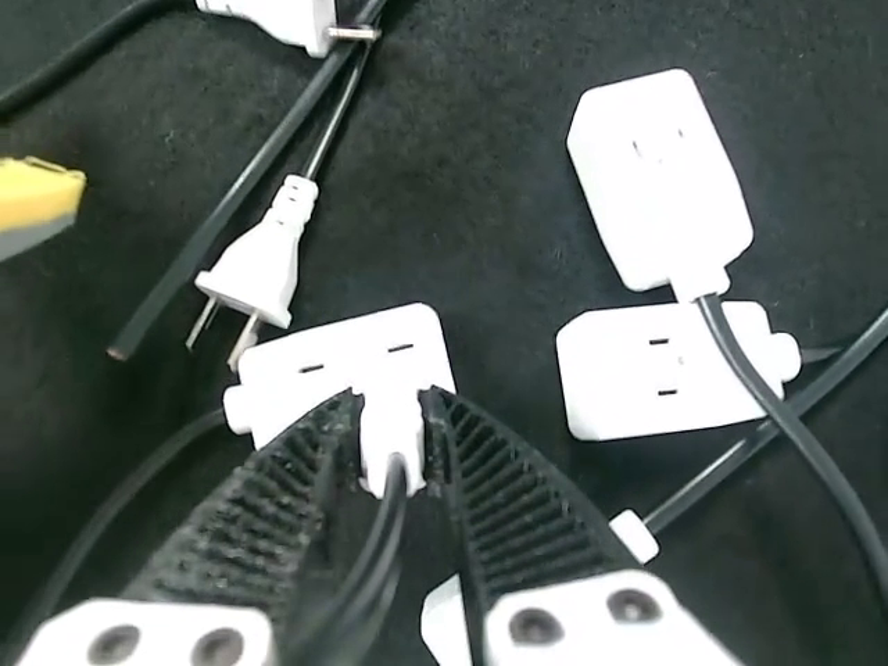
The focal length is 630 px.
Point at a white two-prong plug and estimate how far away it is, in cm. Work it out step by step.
Location: (254, 276)
Edges: (217, 261), (297, 279)
Span in pixels = sqrt((297 - 217)^2 + (279 - 261)^2) = 82 px
Physical span ≈ 2.0 cm
Distance from the camera = focal length * physical span / span in pixels = 630 * 2.0 / 82 = 15.4 cm
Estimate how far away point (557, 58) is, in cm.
17.7
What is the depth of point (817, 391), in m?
0.158
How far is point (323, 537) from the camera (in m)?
0.095
